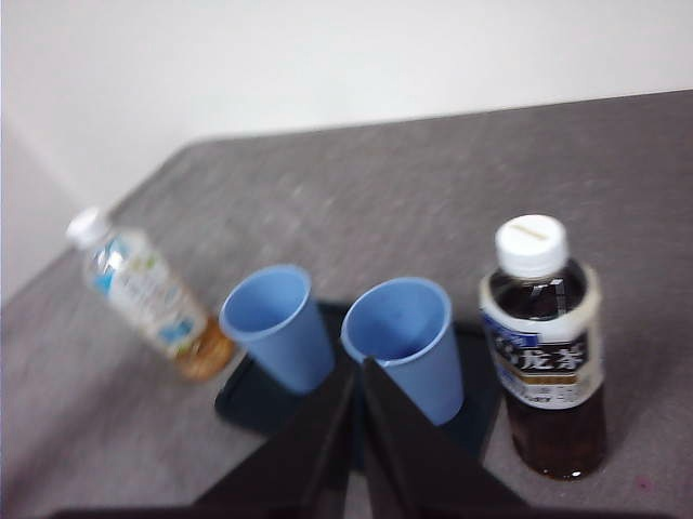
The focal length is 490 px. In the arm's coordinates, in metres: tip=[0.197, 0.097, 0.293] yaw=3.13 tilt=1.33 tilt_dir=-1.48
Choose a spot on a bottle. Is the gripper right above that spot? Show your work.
Bottle: pixel (539, 300)
Going straight down, the gripper lands: below the picture
Error right in the picture ≈ 0.061 m
Error up in the picture ≈ 0.103 m
Picture right, in the arm's axes = (cos(yaw), sin(yaw)) = (cos(3.13), sin(3.13)) = (-1.000, 0.012)
Picture up, in the arm's axes = (-sin(yaw), cos(yaw)) = (-0.012, -1.000)
Move = error right × picture right + error up × picture up = 0.061 × (-1.000, 0.012) + 0.103 × (-0.012, -1.000) = (-0.062, -0.102) m
Target = tip + move = (0.197, 0.097) + (-0.062, -0.102) = (0.135, -0.005) m
Distance to move = √((-0.062)² + (-0.102)²) = 0.119 m
Lined up (within 0.02 m)? 0.119 ≥ 0.02, so no
